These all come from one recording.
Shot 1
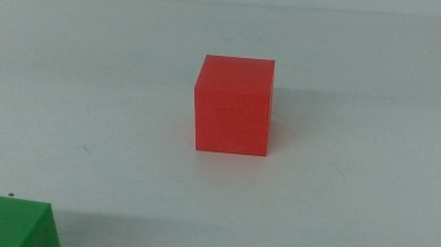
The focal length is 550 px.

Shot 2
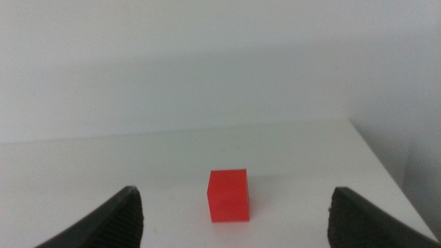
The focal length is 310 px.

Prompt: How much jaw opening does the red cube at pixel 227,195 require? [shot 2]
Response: 50 mm

